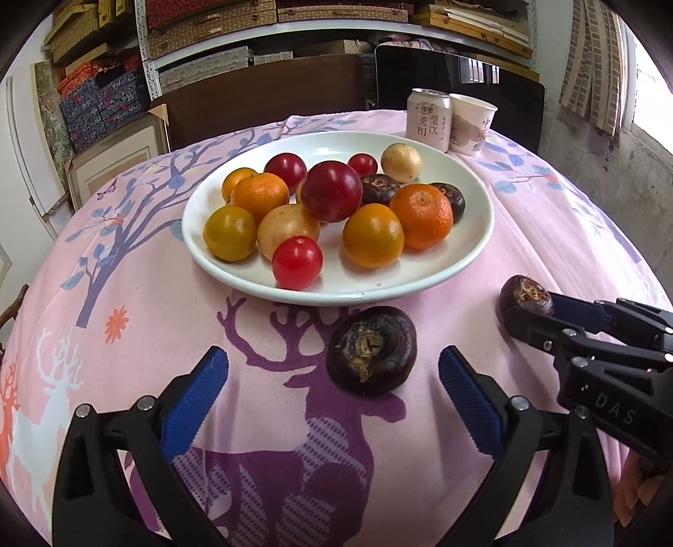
**Moving at the same steady speed straight from the camera, which could the gripper reach first, the paper cup or the fruit at <372, 236>?**
The fruit.

**In a mirror-image copy of the picture, is the paper cup farther left than the fruit at <372, 236>?**
Yes.

**Which side edge of the image, left or right, would the paper cup reach first if pushed sideways along the shortest route out?**
Right.

